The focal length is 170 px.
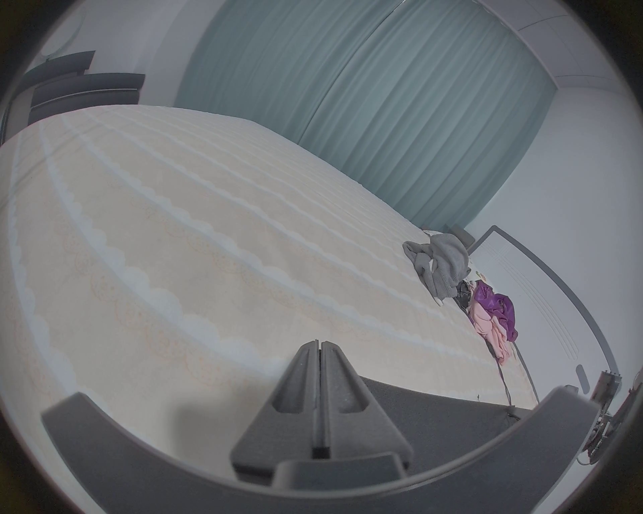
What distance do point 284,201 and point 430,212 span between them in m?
1.585

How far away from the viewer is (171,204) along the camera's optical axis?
13.9 cm

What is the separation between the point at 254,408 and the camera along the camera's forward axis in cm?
7.5

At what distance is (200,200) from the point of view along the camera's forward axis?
6.56 inches

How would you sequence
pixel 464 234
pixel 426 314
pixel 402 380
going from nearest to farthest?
pixel 402 380 → pixel 426 314 → pixel 464 234

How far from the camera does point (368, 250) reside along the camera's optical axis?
0.312 meters

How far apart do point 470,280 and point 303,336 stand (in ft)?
2.025

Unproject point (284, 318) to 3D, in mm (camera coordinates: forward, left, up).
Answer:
(130, 29, -47)

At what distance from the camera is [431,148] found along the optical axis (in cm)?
110.8

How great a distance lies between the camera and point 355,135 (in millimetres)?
1183

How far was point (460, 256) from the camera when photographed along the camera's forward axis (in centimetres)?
38.7

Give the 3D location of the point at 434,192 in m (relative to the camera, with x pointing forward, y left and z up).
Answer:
(1.296, -0.991, 0.570)

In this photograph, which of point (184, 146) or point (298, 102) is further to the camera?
point (298, 102)

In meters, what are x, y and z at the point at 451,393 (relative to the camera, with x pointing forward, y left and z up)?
(0.153, -0.167, -0.174)

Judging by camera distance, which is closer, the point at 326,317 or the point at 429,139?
the point at 326,317

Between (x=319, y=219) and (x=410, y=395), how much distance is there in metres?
0.269

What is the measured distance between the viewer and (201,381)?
7.0cm

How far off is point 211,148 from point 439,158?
5.198 feet

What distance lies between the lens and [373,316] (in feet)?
0.614

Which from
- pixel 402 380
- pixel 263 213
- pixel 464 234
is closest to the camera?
pixel 402 380

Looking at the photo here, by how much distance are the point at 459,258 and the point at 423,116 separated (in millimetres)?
1333

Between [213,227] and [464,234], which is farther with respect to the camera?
[464,234]

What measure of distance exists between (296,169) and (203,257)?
427 millimetres
